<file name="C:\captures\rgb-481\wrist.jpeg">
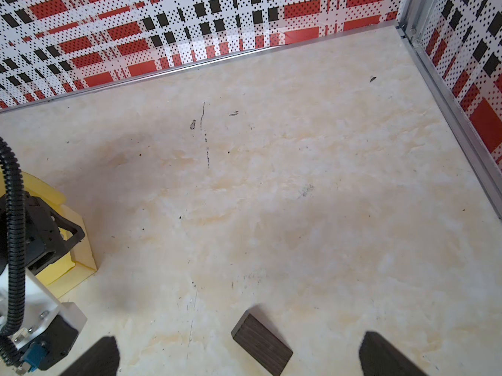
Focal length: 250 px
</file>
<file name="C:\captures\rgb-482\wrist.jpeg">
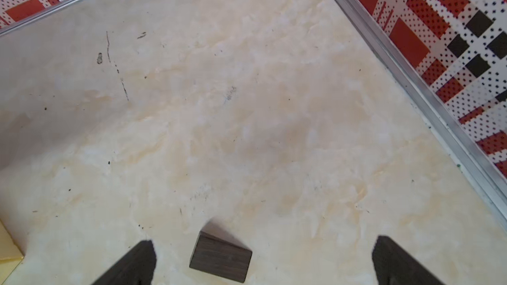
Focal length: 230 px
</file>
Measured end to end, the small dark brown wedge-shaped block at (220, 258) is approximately 0.060 m.
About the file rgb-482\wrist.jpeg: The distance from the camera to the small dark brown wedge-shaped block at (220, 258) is 0.235 m.
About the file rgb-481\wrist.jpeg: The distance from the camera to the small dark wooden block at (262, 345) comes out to 0.260 m.
